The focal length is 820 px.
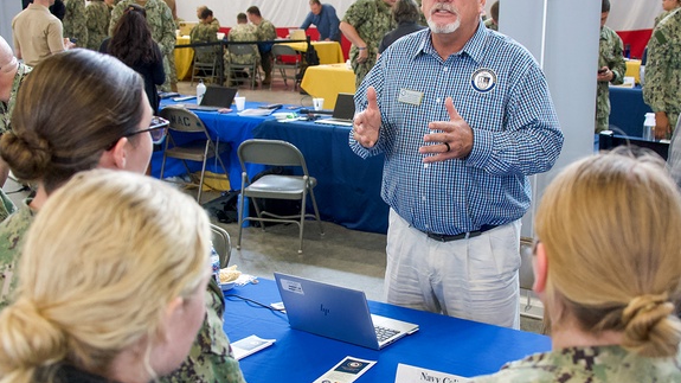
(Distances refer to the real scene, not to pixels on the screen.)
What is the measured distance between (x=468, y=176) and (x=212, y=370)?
4.77 feet

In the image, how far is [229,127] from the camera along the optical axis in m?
6.04

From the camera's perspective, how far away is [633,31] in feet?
36.9

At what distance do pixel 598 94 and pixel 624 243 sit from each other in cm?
542

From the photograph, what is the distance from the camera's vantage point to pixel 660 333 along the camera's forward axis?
86cm

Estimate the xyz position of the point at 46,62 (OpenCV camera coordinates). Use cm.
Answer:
(-47, -21, 140)

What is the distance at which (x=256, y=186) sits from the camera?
5.23 meters

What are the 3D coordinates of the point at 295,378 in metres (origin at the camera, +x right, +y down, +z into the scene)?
(-0.10, 0.44, 1.93)

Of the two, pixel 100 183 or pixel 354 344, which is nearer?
pixel 100 183

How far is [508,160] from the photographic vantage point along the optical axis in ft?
8.04

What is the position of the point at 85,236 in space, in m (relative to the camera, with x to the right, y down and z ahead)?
(-0.25, 0.05, 0.85)

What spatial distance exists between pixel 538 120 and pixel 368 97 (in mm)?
530

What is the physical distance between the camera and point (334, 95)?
8723mm

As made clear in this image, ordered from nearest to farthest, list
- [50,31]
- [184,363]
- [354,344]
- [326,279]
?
1. [184,363]
2. [354,344]
3. [326,279]
4. [50,31]

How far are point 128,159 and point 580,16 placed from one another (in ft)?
9.30

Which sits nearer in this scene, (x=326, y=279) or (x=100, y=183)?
(x=100, y=183)

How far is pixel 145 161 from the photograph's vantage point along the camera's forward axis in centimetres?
152

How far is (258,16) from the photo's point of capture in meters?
12.6

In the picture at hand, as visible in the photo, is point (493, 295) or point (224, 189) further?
point (224, 189)

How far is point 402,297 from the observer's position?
8.73 ft

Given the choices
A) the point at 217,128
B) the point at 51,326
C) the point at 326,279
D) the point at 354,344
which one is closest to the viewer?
the point at 51,326

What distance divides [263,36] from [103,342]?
11933 mm

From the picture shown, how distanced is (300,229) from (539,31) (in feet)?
7.45
